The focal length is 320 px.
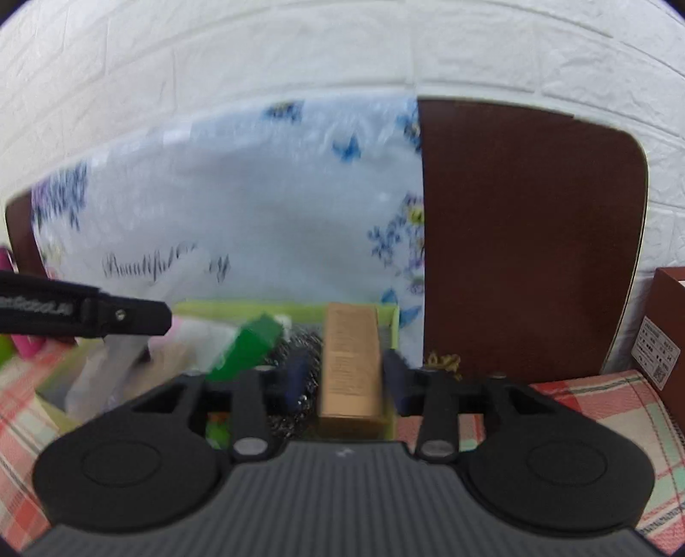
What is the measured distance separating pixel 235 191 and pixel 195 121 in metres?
0.07

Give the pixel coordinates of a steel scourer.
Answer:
[299,342]

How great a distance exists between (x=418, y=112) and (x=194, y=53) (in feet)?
0.65

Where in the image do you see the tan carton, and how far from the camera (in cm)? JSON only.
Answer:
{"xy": [349, 368], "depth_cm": 12.8}

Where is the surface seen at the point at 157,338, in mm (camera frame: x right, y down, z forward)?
(-146, 48, 217)

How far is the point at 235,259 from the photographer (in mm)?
250

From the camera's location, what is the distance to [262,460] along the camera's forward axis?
0.05 metres

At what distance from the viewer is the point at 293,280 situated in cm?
25.1

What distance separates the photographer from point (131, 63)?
0.21 meters

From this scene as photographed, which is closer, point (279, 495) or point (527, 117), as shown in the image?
point (279, 495)

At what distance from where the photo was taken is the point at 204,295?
0.27m

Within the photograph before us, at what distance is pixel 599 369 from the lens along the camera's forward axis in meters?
0.25

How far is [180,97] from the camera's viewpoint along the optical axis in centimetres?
22.1

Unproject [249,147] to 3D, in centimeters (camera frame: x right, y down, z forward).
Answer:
(-6.8, -9.5, 21.2)

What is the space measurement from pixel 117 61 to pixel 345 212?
293mm

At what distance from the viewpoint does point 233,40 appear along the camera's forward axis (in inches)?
7.74

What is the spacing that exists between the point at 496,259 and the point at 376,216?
97mm

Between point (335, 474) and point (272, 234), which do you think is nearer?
point (335, 474)

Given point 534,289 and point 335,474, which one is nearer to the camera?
point 335,474
